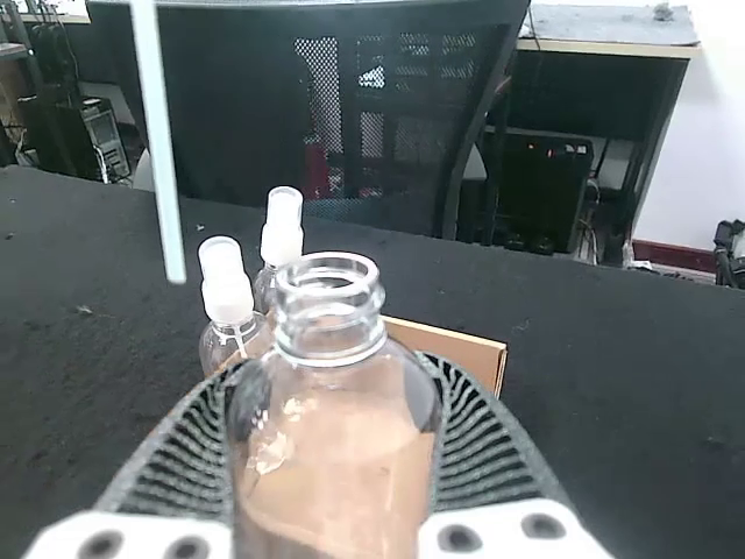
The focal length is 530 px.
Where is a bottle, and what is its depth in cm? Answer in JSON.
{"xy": [334, 414], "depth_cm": 10.3}
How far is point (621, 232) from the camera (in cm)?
187.7
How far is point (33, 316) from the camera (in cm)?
40.3
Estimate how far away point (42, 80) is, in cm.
211.4
